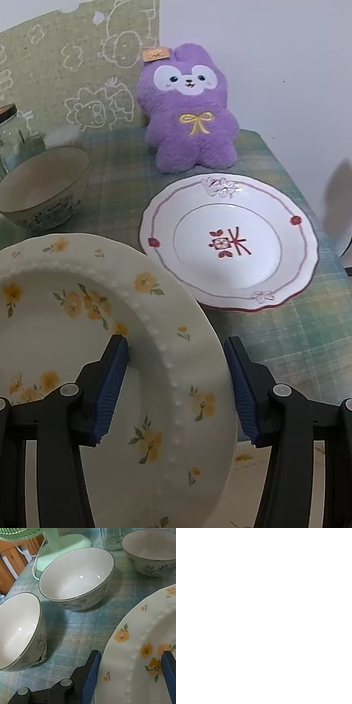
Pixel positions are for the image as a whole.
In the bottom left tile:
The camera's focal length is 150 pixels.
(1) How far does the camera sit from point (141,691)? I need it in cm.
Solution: 9.8 cm or so.
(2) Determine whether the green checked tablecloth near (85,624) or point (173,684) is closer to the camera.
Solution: Point (173,684) is closest.
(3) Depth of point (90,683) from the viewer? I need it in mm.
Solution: Somewhere near 89 mm.
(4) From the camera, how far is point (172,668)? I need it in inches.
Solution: 3.1 in from the camera.
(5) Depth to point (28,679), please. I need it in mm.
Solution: Its depth is about 220 mm.
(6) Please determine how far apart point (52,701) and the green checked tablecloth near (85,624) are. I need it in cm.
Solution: Straight line: 18.3 cm.
